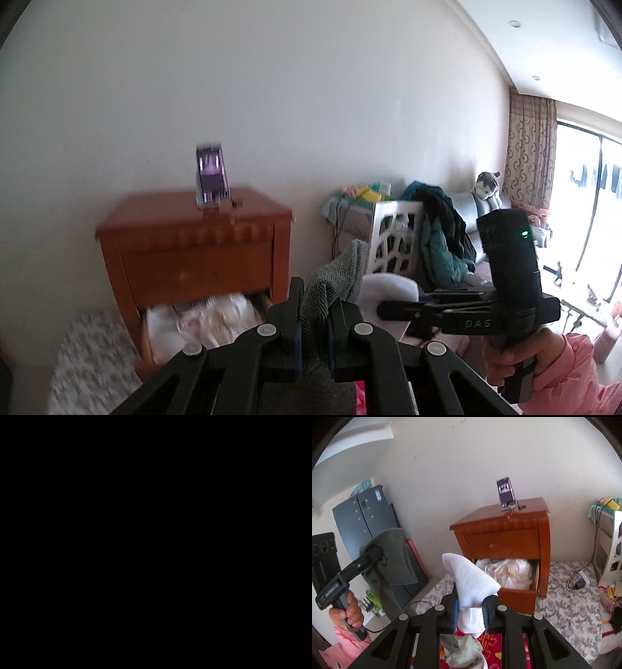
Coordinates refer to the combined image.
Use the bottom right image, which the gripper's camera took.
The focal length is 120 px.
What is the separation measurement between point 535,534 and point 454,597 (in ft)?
1.43

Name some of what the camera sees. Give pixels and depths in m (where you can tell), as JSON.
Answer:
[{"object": "drawer", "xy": [517, 595], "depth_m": 0.378}, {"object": "red patterned cloth", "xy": [494, 647], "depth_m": 0.271}, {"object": "cable", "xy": [593, 556]}, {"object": "white rack", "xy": [616, 543]}, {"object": "dark fridge", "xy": [360, 517]}, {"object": "nightstand", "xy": [506, 531], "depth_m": 0.478}]

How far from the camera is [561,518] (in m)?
0.58

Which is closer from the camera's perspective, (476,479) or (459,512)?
(476,479)

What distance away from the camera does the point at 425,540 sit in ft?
4.80

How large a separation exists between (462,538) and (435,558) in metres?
1.05

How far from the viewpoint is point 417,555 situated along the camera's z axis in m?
1.77

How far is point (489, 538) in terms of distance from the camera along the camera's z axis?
543mm

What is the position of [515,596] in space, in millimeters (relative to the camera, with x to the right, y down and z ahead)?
(169, 160, 385)

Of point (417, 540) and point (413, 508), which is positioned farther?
point (417, 540)

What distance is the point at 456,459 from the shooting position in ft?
2.27

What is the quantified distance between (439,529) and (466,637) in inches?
43.27

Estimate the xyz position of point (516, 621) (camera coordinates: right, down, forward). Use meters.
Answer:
(0.029, 0.042, 0.060)

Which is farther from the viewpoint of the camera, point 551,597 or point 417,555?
point 417,555

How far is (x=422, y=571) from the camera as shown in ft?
5.86

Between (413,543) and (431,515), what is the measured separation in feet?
2.45

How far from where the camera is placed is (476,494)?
813mm

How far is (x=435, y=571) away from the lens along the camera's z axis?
1.77 m
